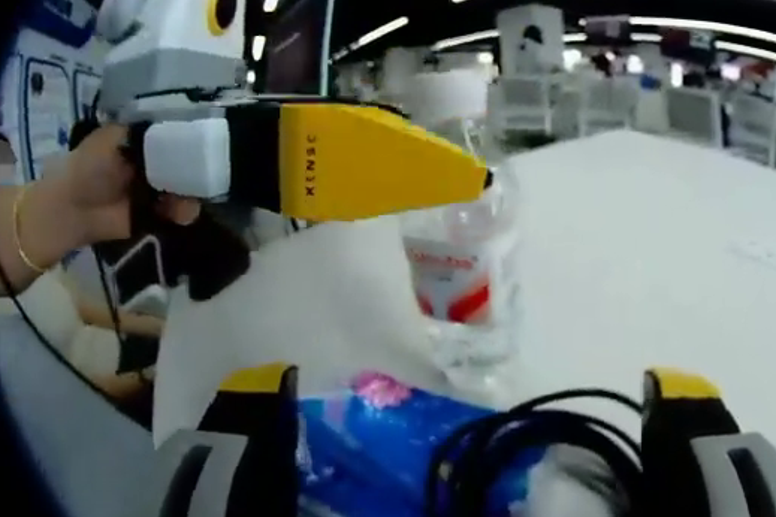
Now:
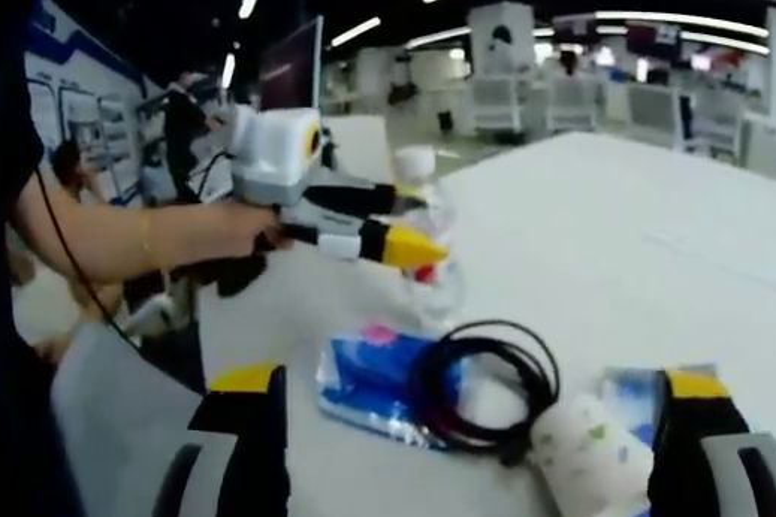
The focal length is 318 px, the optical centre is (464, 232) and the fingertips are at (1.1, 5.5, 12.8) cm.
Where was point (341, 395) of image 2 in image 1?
[319, 481]
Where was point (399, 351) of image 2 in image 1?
[413, 427]
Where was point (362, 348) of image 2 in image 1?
[353, 415]
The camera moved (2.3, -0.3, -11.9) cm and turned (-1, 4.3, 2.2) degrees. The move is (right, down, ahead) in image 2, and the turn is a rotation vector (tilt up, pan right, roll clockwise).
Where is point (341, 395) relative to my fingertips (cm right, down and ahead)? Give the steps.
Match in image 1: (319, 481)
Lens distortion: too large to triangulate
Estimated depth ≈ 23.1 cm
Right of the camera ≈ -10.6 cm
Down from the camera ≈ 14.0 cm
Offset = (right, down, depth) - fingertips = (-10.6, 14.0, 23.1) - (1.1, 5.5, 12.8) = (-11.7, 8.5, 10.3) cm
Would closing now pinch that exact spot? no
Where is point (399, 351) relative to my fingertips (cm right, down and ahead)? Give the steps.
Match in image 1: (413, 427)
Lens distortion: too large to triangulate
Estimated depth ≈ 27.6 cm
Right of the camera ≈ -6.0 cm
Down from the camera ≈ 11.1 cm
Offset = (right, down, depth) - fingertips = (-6.0, 11.1, 27.6) - (1.1, 5.5, 12.8) = (-7.1, 5.6, 14.8) cm
Would closing now pinch that exact spot? no
